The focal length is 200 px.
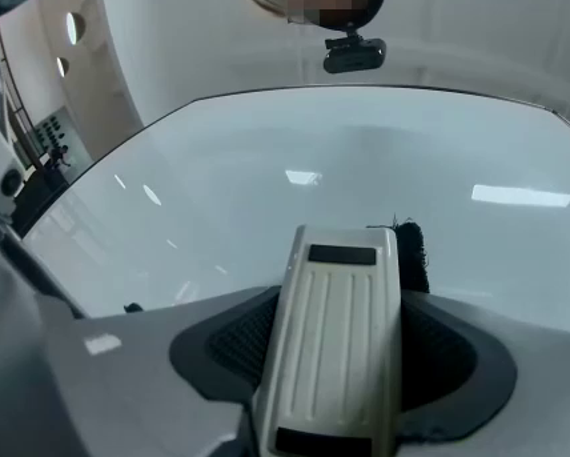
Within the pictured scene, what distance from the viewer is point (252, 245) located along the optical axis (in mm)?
171

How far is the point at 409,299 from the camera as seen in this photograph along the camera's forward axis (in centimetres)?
7.3

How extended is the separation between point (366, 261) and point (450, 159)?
0.605ft

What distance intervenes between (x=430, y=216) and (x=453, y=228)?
0.067 ft

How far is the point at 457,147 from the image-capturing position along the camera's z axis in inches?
6.72

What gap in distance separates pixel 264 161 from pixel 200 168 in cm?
10.8

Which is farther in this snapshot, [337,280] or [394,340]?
[337,280]

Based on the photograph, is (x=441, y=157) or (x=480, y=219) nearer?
(x=480, y=219)

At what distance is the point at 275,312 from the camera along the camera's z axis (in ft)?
0.297

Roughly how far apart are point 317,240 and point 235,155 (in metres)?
0.246

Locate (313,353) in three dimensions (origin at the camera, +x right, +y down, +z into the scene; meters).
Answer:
(0.009, 0.048, 0.072)

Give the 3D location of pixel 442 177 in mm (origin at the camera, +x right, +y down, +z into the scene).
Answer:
(150, -45, 150)

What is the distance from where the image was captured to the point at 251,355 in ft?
0.253

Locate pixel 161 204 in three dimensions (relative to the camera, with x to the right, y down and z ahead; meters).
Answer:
(-0.162, -0.026, 0.257)

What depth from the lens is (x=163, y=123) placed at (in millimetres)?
655

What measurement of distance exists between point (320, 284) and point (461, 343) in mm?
58

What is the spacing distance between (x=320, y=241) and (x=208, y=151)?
12.26 inches

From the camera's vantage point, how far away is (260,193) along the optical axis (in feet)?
0.703

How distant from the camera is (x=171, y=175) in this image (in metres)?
0.312

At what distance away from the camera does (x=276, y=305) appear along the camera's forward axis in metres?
0.092

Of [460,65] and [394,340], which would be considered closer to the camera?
[394,340]

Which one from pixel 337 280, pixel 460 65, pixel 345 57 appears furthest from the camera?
pixel 460 65

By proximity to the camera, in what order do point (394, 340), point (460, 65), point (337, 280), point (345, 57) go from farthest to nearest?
point (460, 65)
point (345, 57)
point (337, 280)
point (394, 340)
